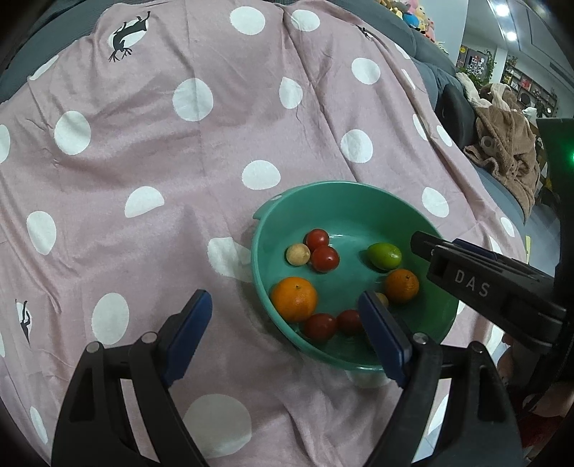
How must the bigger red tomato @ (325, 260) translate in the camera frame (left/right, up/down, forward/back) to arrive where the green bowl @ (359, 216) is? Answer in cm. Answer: right by 5.0 centimetres / up by 5.2 centimetres / forward by 3.0 centimetres
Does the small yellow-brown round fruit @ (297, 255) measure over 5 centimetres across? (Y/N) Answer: N
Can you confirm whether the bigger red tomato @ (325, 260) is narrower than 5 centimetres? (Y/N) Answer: Y
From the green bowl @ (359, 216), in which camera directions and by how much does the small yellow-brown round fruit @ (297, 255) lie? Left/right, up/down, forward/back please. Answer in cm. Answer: left by 8.1 centimetres / down by 4.6 centimetres / back by 2.8 centimetres
